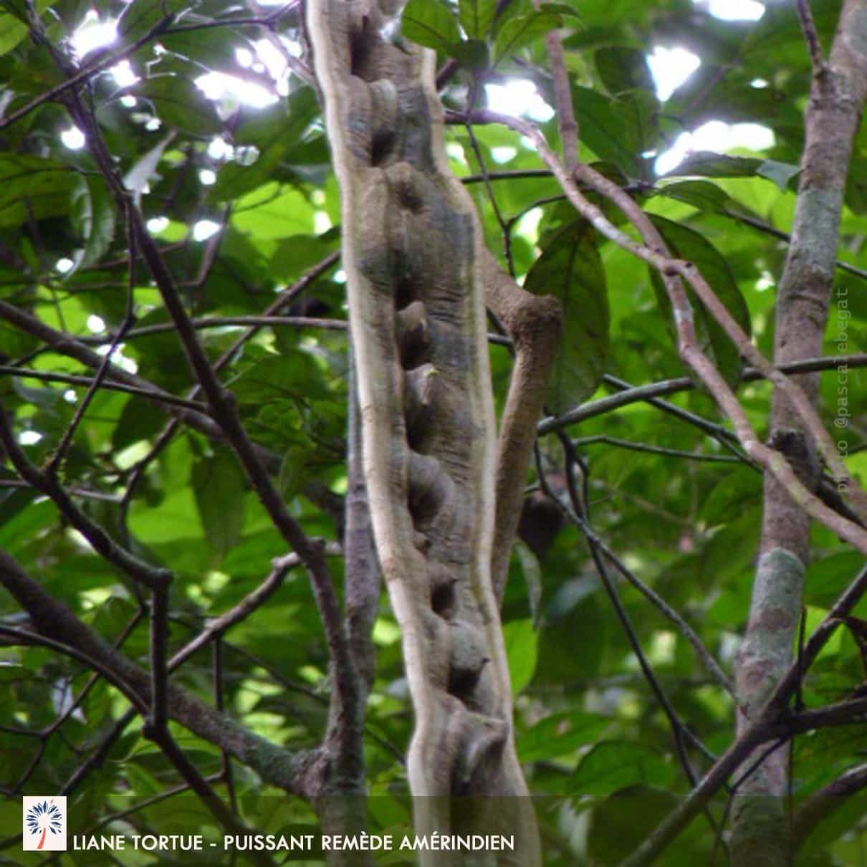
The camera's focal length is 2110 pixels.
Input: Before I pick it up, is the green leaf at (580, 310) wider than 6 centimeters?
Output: yes
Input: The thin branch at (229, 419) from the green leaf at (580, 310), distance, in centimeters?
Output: 40.6 centimeters
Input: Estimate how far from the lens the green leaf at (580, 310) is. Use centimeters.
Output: 198.0 centimeters
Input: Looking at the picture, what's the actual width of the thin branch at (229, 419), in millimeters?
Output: 18 millimeters
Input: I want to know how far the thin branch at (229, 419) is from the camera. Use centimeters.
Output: 173.4 centimeters
